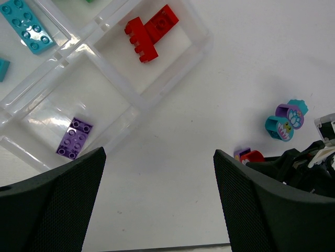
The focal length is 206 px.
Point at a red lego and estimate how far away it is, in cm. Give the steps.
Location: (152, 32)
Endpoints: (149, 35), (173, 11)
Apparent size = sqrt((173 - 149)^2 + (35 - 11)^2) = 34 px
True size ≈ 5.5 cm
Depth = focal length * true size / apparent size = 206 * 5.5 / 34 = 33.3 cm
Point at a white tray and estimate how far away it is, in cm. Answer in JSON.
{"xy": [139, 107], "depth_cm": 27.9}
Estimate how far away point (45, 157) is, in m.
0.297
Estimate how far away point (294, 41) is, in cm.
44.9
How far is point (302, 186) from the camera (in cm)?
28.7
